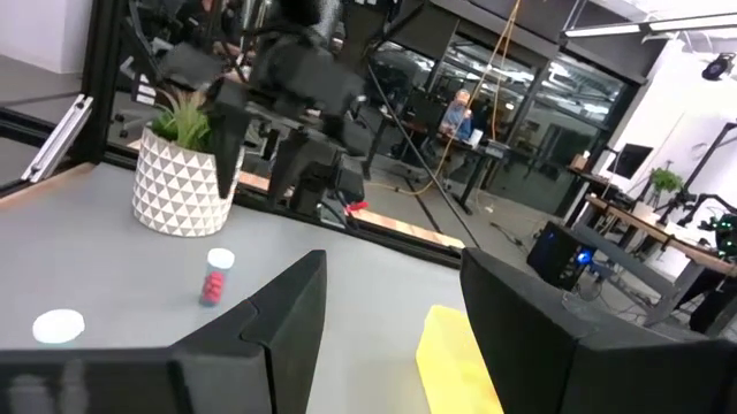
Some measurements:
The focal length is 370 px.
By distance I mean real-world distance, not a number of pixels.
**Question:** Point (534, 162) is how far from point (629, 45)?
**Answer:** 1.84 m.

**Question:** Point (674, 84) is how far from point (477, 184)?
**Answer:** 2.71 m.

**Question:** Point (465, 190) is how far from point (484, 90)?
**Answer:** 1.30 m.

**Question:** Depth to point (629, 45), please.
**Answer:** 4.73 m.

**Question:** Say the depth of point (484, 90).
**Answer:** 4.76 m.

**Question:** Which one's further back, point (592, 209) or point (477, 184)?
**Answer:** Point (477, 184).

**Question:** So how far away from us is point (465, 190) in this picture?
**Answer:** 4.83 m.

